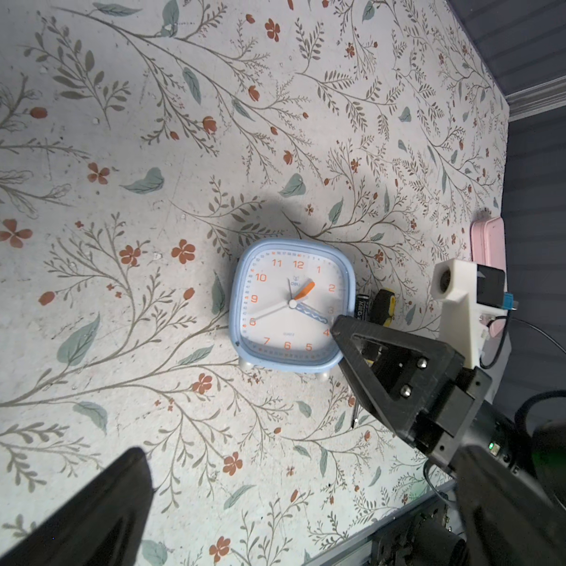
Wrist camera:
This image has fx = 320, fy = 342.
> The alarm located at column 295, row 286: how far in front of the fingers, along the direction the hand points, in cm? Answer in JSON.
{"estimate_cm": 14.0}
